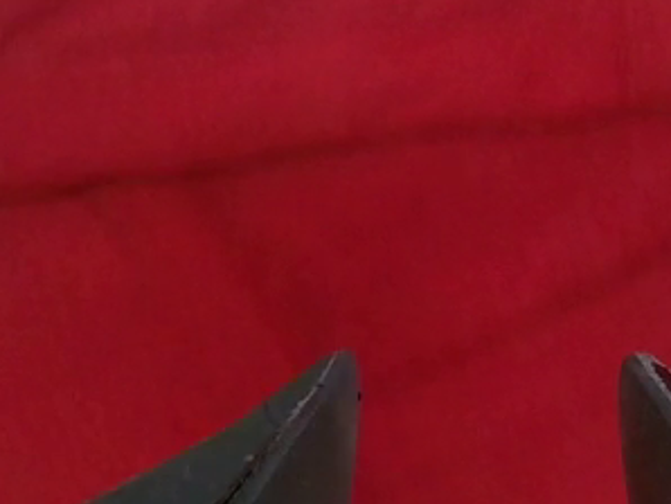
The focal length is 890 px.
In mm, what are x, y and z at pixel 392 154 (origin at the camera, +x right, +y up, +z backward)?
(16, 26, -237)

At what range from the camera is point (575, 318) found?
0.236 m

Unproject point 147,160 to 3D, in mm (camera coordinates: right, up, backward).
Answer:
(-48, 24, -244)

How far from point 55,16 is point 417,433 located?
0.144 m

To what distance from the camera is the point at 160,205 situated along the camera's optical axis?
245 mm

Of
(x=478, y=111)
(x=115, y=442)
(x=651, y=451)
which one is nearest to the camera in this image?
(x=651, y=451)

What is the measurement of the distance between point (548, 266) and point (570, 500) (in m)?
0.067

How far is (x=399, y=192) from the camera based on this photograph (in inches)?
9.43

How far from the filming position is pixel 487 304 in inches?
9.43

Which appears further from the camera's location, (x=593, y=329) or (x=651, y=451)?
(x=593, y=329)

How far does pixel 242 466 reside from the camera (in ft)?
0.320

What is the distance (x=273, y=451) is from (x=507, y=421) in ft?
0.496

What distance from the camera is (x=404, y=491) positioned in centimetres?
24.6

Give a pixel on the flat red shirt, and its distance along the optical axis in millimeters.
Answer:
[323,120], 236 millimeters

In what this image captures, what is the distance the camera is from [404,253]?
0.792 feet

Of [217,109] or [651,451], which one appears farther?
[217,109]

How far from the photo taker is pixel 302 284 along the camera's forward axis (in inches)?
9.63

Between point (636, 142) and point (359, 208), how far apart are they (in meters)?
0.077
